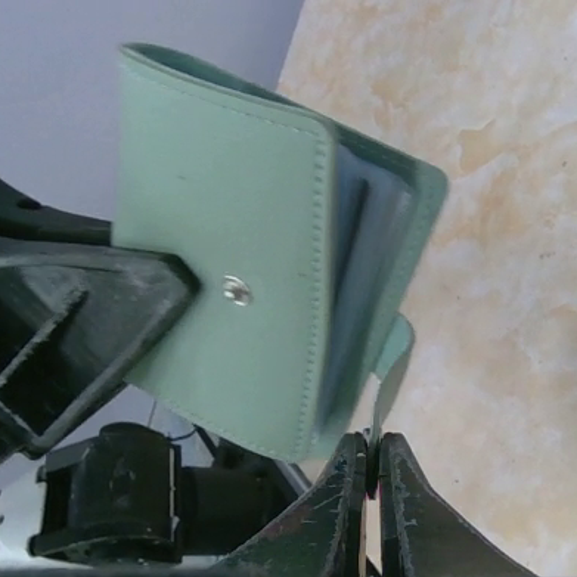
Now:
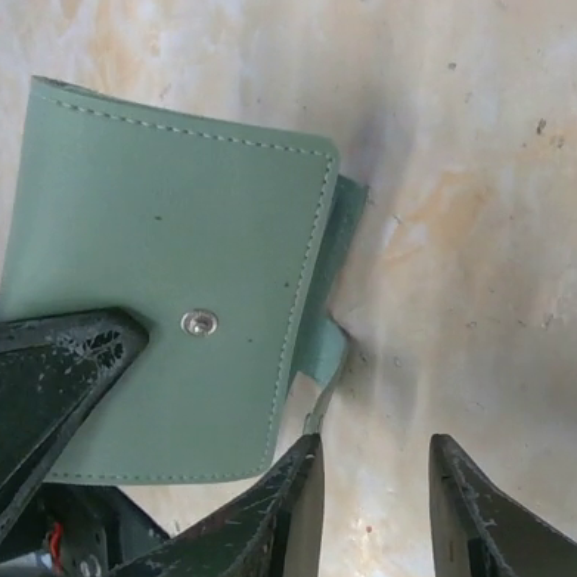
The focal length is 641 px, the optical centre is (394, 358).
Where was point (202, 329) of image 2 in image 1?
moved
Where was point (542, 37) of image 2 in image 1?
out of view
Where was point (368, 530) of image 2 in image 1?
out of view
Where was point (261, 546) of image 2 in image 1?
on the gripper
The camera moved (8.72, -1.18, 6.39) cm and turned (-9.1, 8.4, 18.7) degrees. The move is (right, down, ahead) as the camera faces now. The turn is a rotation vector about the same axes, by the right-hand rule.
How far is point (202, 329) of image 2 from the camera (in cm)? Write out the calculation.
Match in image 1: it moved, so can't triangulate
Depth ≈ 16.2 cm
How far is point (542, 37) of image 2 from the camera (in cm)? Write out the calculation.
Match in image 1: out of view, so can't triangulate
Depth ≈ 13.2 cm
